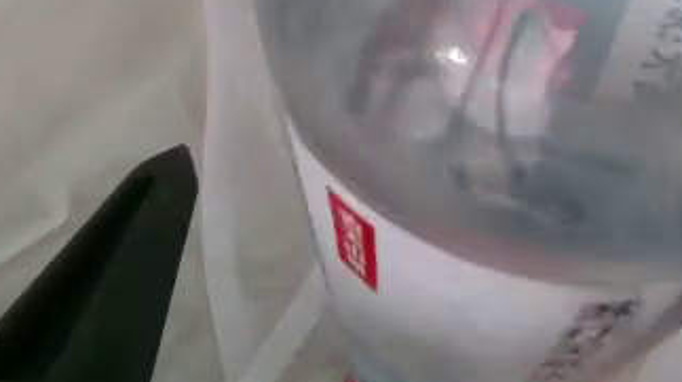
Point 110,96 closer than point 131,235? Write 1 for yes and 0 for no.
0

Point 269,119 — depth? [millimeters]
around 216 millimeters

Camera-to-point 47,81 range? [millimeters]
around 227 millimeters

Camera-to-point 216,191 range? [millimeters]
around 208 millimeters

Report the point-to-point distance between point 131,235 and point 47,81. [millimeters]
around 151 millimeters

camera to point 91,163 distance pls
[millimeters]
around 216 millimeters

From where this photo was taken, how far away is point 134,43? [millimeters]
around 238 millimeters

